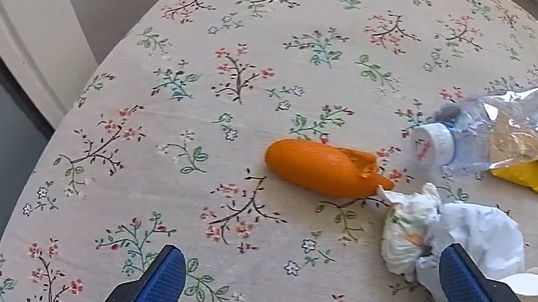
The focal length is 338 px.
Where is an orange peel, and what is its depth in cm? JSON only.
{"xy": [323, 166], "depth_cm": 21.5}
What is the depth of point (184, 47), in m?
0.266
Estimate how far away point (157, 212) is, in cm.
20.5
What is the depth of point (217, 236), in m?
0.206
